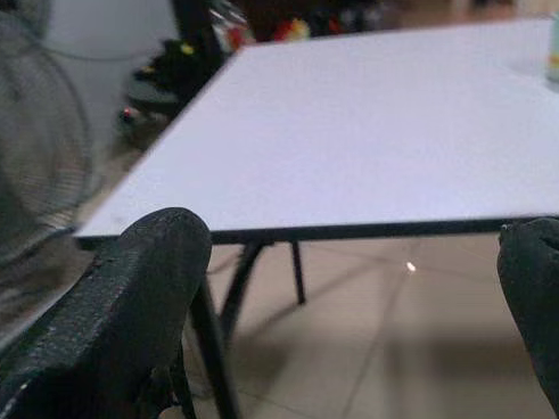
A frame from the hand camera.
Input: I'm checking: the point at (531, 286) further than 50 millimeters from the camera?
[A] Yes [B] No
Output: A
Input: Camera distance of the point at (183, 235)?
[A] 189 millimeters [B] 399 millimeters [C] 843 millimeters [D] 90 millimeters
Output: D
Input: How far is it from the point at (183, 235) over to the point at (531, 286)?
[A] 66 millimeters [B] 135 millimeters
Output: A
